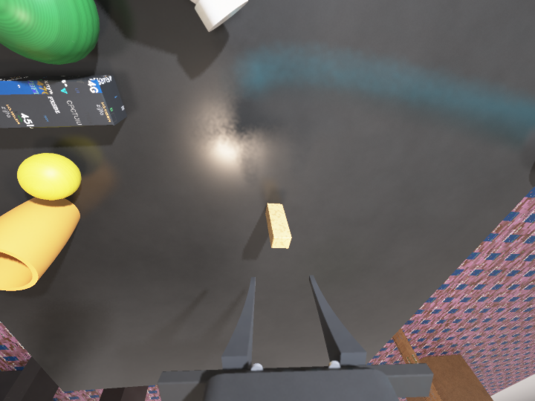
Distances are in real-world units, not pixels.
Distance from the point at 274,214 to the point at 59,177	18.9 cm
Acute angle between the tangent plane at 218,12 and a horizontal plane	16°
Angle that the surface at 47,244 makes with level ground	88°
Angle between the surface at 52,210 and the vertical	7°
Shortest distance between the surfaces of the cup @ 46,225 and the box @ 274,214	19.2 cm
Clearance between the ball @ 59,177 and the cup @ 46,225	1.5 cm
